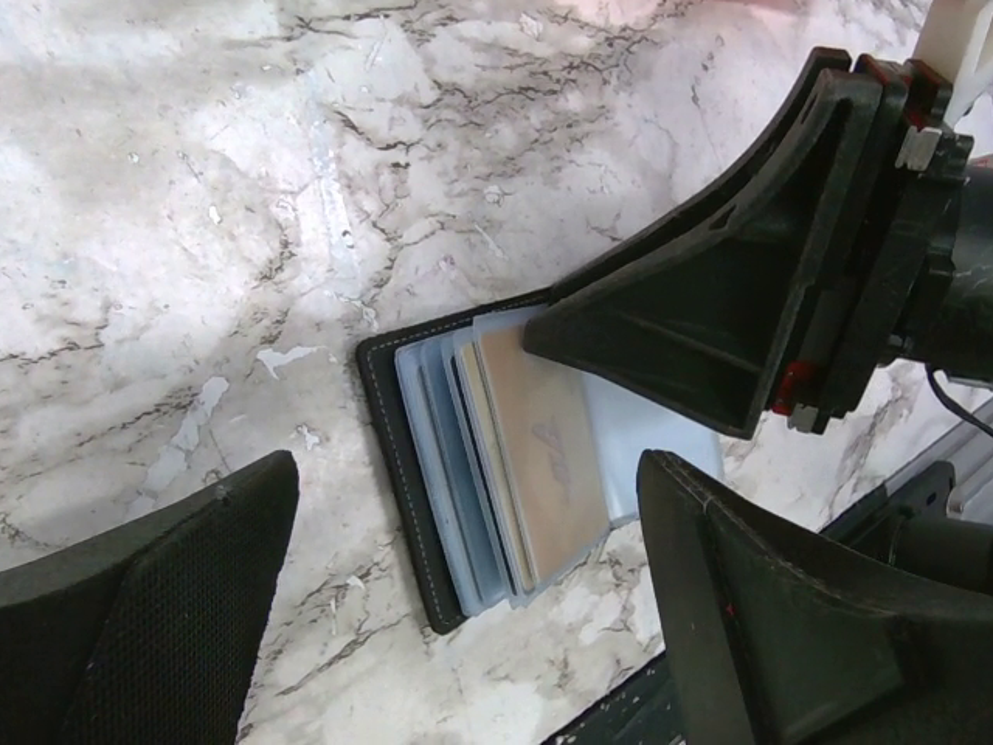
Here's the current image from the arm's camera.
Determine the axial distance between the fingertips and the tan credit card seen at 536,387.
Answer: 74 mm
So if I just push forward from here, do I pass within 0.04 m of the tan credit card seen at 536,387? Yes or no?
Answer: no
